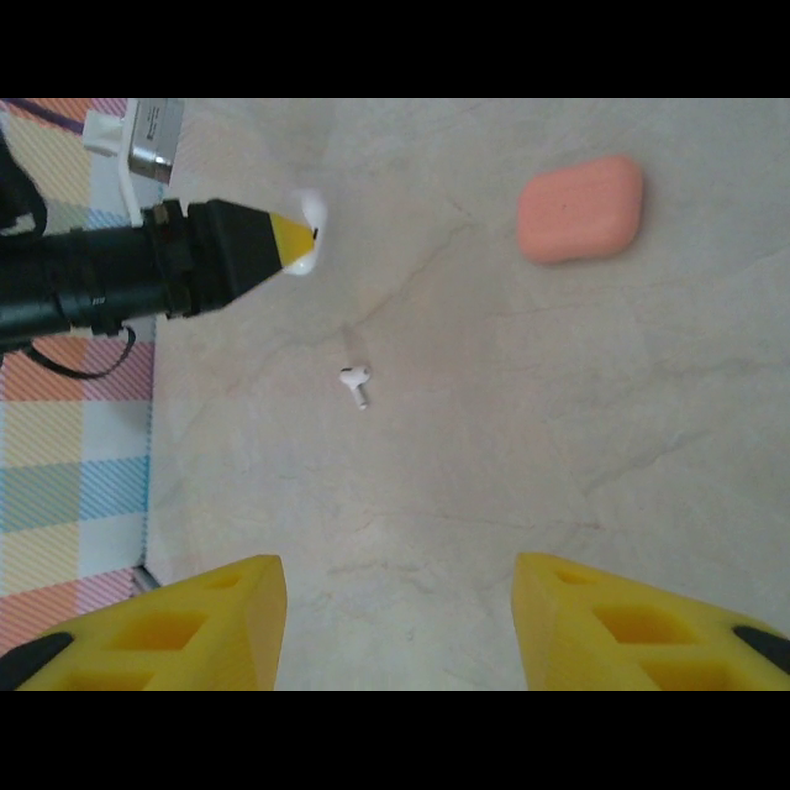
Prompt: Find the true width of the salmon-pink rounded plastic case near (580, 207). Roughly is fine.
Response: Around 6 centimetres.

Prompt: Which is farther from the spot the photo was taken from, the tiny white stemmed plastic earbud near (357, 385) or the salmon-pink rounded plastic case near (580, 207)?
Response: The tiny white stemmed plastic earbud.

